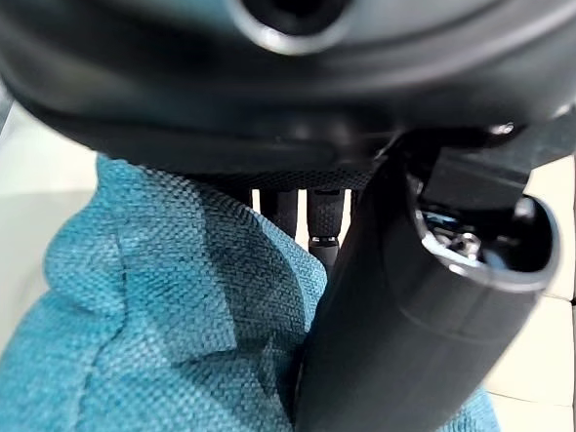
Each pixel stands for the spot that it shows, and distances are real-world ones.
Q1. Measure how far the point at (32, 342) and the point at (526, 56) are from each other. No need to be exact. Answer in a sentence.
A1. The point at (526, 56) lies at a distance from the point at (32, 342) of about 11 cm.

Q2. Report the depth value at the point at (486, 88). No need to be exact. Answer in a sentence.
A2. The picture puts the point at (486, 88) at a depth of 5 cm.

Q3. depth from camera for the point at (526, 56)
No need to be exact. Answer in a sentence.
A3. The range from the camera to the point at (526, 56) is 5 cm.

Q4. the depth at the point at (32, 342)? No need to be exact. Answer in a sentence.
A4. The range from the camera to the point at (32, 342) is 7 cm.

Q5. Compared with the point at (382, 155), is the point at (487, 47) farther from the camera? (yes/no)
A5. no

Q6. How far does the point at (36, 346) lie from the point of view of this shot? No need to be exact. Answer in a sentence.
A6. From the lens, the point at (36, 346) is about 7 cm away.

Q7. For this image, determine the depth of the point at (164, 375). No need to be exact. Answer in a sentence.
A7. Looking through the camera, the point at (164, 375) is about 6 cm away.

